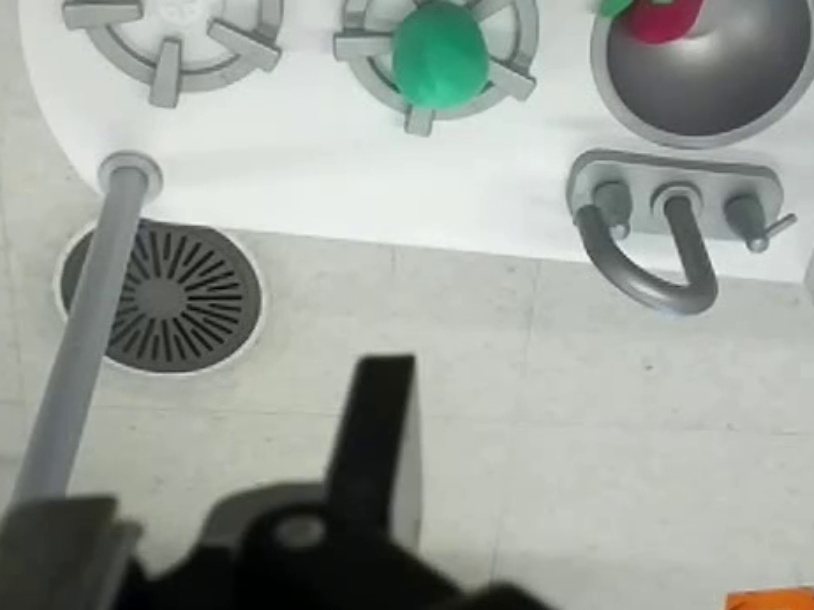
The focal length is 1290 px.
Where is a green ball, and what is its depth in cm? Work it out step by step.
Pixel: (437, 55)
Opposite edges: (421, 3), (453, 109)
Apparent span = √((453 - 421)² + (109 - 3)²) = 111 px
Real span ≈ 7.2 cm
Depth = focal length · real span / apparent span = 1290 · 7.2 / 111 = 83.7 cm
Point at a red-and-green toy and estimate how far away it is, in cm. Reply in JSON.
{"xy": [661, 11], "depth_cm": 87.9}
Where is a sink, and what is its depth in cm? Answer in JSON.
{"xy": [749, 55], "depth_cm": 91.0}
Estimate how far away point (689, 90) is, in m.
0.92
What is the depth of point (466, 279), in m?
1.46
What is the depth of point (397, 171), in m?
0.94
